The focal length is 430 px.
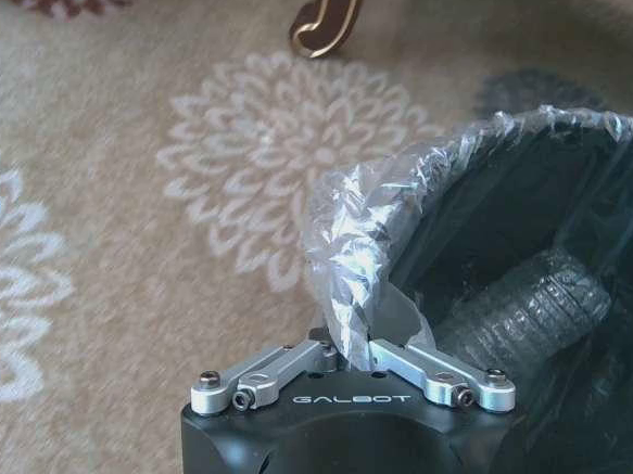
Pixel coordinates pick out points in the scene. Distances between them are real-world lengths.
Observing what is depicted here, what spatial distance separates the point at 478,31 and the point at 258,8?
1.497 feet

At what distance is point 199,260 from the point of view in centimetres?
51.0

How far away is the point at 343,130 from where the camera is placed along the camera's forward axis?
66.2 cm

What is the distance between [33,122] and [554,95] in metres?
0.896

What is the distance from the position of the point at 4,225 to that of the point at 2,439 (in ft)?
0.737

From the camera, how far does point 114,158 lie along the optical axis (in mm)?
544

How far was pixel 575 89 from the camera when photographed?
87.3 cm

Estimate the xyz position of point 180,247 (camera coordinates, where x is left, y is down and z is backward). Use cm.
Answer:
(16.2, 1.3, -51.1)

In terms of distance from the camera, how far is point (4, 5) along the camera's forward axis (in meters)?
0.612

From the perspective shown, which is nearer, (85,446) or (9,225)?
(85,446)

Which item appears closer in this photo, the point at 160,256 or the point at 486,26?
the point at 160,256

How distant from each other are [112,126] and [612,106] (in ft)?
3.091

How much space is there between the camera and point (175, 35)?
2.193ft

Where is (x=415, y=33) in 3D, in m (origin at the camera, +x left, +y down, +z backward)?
(-0.191, -0.395, -0.825)

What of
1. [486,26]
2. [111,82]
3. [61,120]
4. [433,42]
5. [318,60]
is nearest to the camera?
[61,120]

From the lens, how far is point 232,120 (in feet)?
2.028

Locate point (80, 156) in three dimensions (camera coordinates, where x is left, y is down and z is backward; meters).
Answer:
(0.295, -0.101, -0.533)

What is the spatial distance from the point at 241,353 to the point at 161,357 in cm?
8.4

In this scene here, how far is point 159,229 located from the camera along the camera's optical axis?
1.691ft

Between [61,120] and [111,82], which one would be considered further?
[111,82]

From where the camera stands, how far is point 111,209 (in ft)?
1.677

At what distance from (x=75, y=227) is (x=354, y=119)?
424 millimetres

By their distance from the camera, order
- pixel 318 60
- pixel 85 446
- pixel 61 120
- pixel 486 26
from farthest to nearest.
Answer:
pixel 486 26, pixel 318 60, pixel 61 120, pixel 85 446
